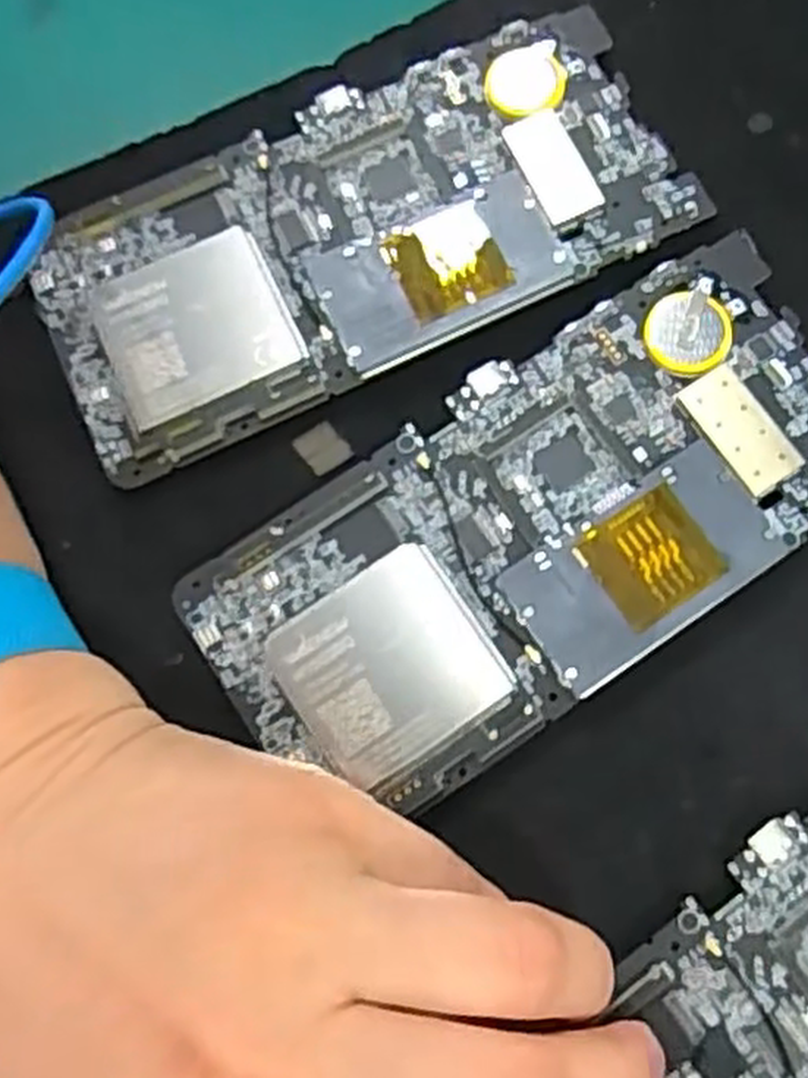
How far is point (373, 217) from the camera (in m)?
0.24
